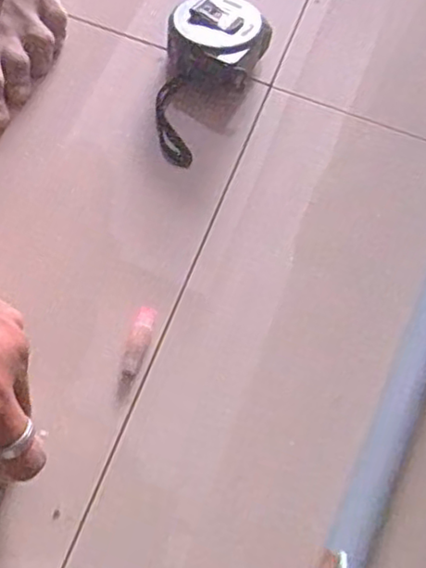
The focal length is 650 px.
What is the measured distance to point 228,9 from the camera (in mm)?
410

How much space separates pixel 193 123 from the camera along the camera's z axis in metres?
0.473

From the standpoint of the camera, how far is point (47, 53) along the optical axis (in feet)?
1.362

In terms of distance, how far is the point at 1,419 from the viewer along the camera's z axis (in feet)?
0.989

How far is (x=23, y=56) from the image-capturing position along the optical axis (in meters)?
0.405

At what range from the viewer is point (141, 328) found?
37.2 centimetres
